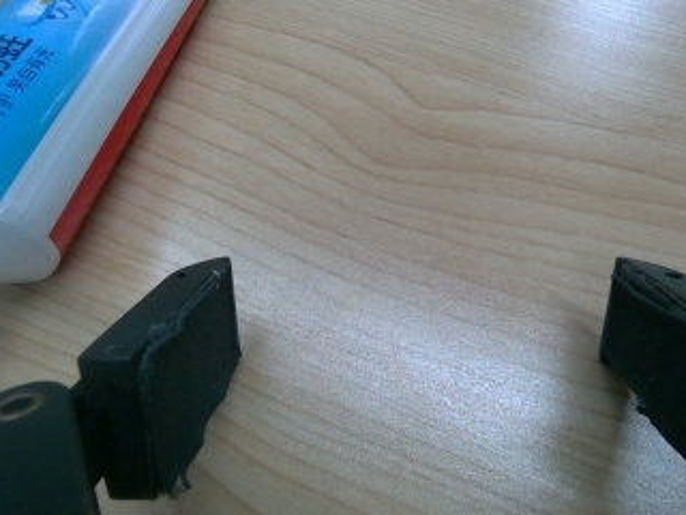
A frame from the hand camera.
depth to point (485, 179)	12.3 cm
point (131, 114) camera depth	12.7 cm
nearer item, point (614, 282) vs point (318, 327)	Point (614, 282)
